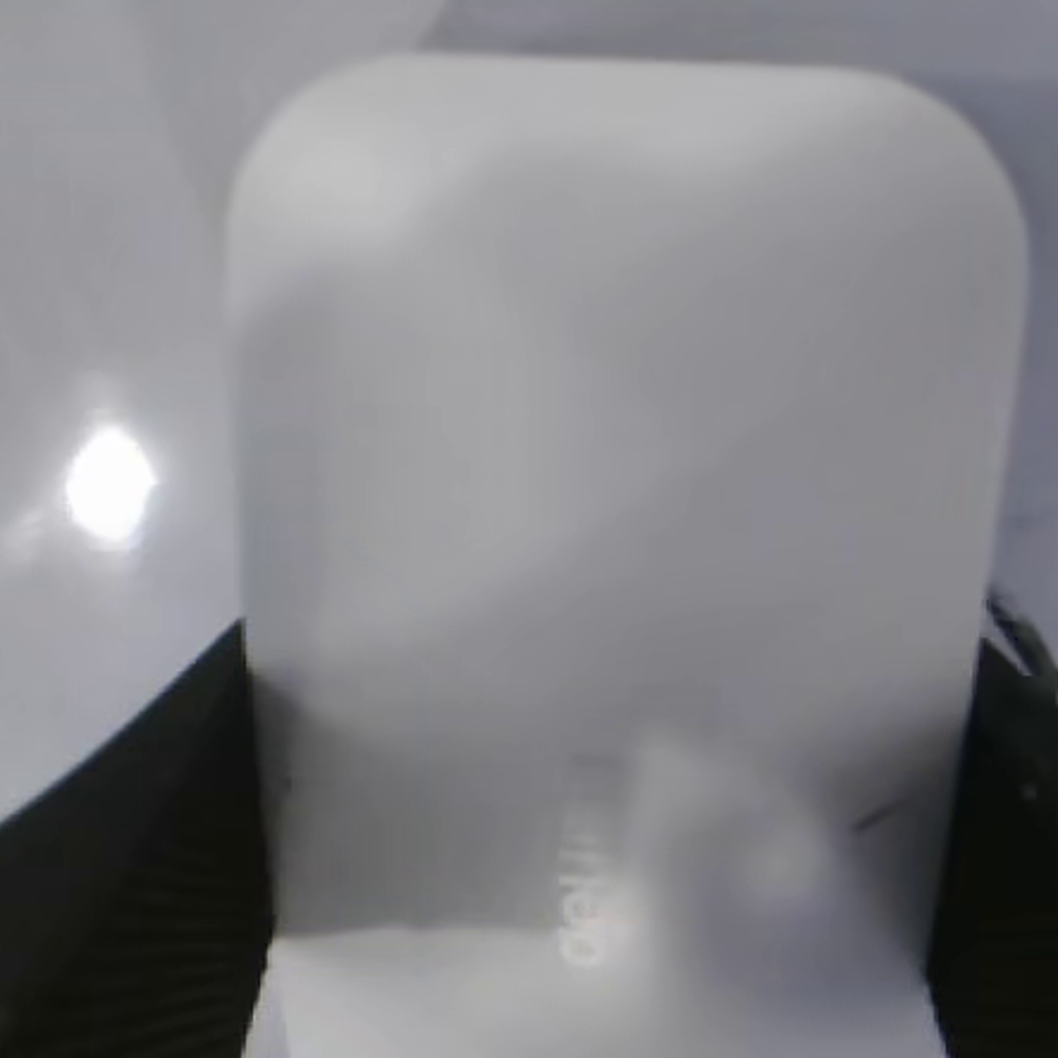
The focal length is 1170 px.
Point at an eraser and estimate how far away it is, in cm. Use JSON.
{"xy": [622, 438], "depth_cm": 9.1}
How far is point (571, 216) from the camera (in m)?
0.087
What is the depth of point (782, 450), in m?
0.091
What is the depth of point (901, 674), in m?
0.095
